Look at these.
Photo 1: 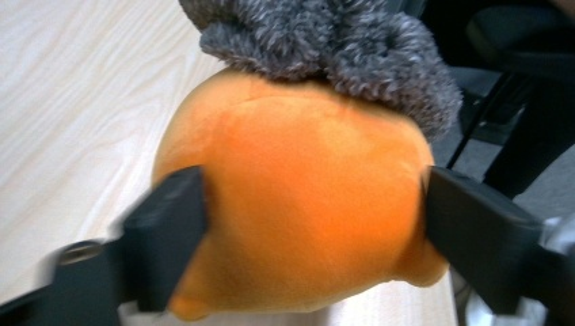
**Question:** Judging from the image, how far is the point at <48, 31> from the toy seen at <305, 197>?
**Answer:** roughly 33.1cm

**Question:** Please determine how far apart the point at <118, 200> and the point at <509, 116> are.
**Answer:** roughly 149.5cm

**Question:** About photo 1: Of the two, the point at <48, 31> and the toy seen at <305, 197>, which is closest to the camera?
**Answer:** the toy seen at <305, 197>

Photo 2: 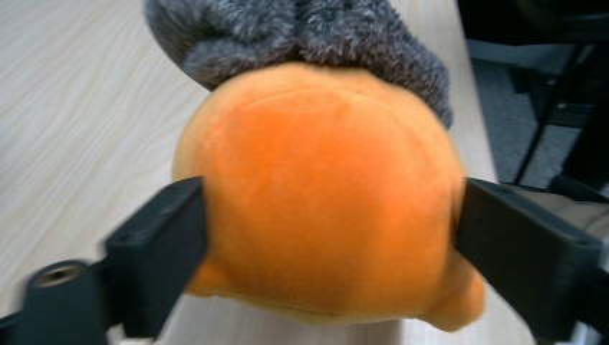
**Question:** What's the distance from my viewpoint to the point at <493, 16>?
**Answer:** roughly 108.7cm

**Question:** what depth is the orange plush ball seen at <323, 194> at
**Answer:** roughly 8.8cm

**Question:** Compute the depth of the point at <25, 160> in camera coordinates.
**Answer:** roughly 23.8cm

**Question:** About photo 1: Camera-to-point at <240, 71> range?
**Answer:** roughly 9.4cm

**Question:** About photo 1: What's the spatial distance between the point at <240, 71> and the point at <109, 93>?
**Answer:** roughly 19.9cm

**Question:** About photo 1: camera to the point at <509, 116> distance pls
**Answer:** roughly 123.4cm

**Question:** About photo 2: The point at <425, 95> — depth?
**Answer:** roughly 12.4cm

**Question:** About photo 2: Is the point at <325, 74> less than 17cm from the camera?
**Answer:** yep

